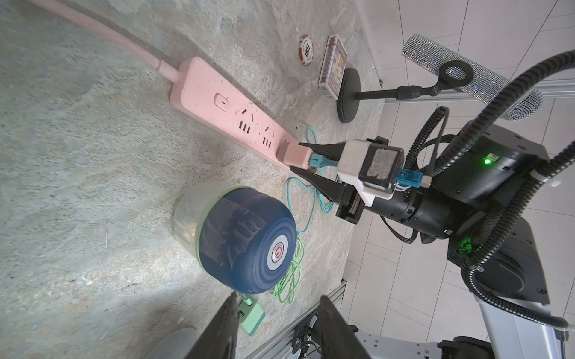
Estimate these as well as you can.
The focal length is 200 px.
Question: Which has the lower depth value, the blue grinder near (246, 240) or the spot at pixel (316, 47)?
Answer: The blue grinder near (246, 240).

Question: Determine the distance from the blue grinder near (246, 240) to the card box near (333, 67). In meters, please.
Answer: 0.361 meters.

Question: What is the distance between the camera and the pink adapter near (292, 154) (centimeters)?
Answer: 27.8 centimeters.

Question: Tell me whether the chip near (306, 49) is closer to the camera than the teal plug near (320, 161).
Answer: Nope.

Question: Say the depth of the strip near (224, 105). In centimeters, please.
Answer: 20.0 centimeters.

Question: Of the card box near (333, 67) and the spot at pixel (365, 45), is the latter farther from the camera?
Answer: Yep.

